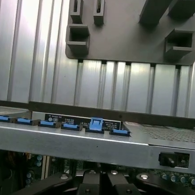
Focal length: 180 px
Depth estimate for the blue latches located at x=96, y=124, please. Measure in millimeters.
156 mm
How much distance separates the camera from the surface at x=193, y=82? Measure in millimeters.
284 mm
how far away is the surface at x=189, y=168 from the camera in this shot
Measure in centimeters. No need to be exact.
12 cm
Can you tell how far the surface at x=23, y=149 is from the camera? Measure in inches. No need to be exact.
5 in
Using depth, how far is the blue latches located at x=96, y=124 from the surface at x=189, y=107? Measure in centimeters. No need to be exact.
19 cm
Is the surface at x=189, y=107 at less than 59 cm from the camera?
yes
